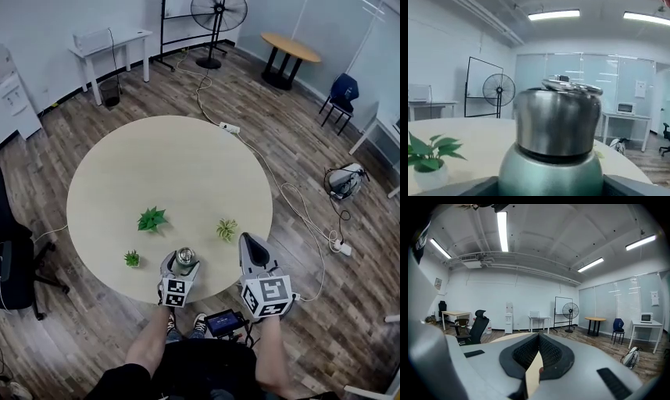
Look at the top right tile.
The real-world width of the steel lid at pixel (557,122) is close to 6.3 cm.
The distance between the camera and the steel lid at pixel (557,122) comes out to 8.8 cm.
